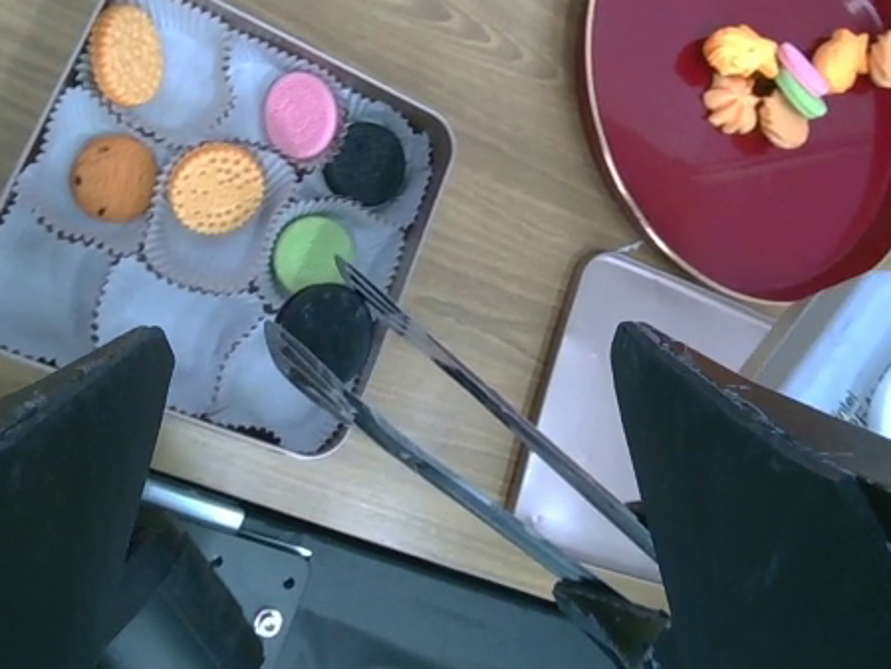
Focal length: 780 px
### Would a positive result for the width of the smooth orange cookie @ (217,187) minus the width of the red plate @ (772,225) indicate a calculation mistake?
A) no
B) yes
B

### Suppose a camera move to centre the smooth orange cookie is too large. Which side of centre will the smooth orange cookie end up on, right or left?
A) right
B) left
A

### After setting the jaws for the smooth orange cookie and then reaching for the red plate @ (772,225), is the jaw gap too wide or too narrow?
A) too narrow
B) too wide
A

